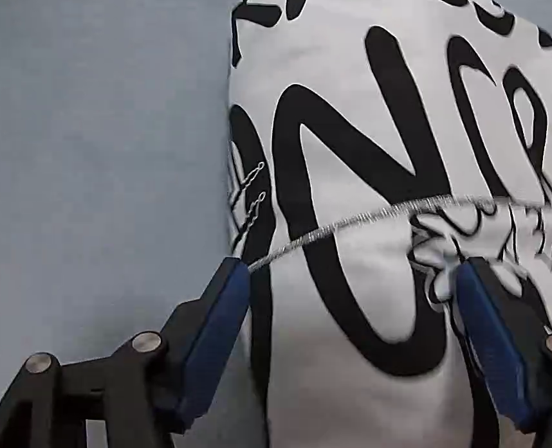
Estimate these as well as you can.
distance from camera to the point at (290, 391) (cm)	11.2
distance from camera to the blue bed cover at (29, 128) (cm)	17.5
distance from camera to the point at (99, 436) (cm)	11.6
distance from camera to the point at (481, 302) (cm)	8.5
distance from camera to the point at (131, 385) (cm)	6.8
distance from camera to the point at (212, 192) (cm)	18.1
